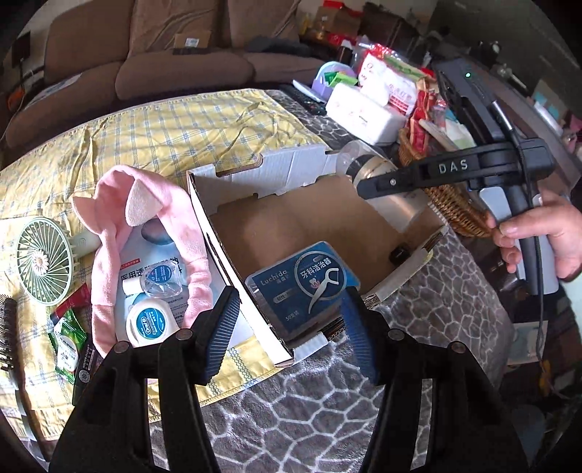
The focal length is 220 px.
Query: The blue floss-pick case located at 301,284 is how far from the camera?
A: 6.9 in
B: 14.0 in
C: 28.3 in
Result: A: 6.9 in
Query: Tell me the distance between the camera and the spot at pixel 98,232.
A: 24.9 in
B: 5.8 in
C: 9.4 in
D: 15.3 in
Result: B: 5.8 in
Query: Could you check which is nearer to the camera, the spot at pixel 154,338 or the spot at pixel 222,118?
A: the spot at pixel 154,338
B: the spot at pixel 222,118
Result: A: the spot at pixel 154,338
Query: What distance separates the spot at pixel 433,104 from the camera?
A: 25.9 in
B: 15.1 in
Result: B: 15.1 in
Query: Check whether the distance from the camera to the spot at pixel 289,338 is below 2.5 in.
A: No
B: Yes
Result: A: No
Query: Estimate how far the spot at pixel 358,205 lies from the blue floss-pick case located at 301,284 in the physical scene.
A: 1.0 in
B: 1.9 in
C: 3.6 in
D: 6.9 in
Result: D: 6.9 in
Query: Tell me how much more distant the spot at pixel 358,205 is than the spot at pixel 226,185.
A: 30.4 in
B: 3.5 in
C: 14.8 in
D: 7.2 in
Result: B: 3.5 in
